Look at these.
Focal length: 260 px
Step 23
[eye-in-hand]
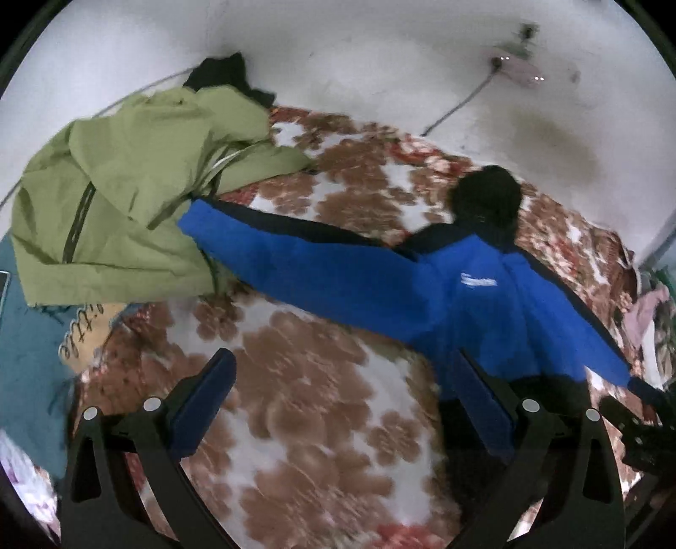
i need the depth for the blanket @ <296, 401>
About 34.3 cm.
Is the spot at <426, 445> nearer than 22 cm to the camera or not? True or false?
False.
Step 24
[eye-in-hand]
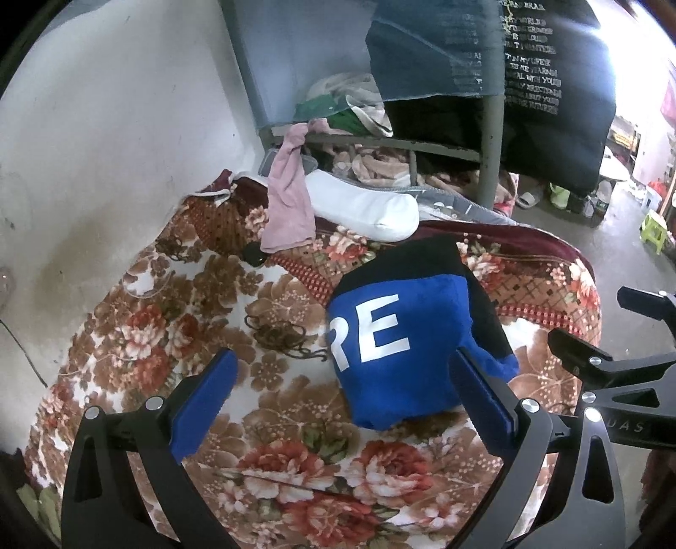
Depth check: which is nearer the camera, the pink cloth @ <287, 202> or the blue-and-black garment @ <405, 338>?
The blue-and-black garment.
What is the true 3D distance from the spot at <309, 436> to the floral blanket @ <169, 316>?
About 53.3 cm.
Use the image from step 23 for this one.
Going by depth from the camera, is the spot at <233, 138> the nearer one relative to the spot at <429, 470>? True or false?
False.
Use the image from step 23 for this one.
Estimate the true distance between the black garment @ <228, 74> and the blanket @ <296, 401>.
About 87.9 cm.
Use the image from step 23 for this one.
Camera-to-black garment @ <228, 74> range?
About 55.9 cm.
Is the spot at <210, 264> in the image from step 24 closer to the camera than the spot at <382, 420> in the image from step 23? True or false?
False.
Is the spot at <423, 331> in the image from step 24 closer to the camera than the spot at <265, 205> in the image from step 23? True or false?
True.
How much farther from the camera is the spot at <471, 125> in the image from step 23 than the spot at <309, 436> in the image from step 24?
29.3 cm.
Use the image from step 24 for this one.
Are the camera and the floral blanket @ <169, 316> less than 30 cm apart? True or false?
False.
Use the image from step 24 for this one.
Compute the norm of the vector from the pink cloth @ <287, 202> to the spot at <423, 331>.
About 59.8 cm.
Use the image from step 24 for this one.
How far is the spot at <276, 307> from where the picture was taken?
About 60.9 cm.
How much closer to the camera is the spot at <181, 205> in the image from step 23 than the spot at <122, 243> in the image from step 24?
22.8 cm.
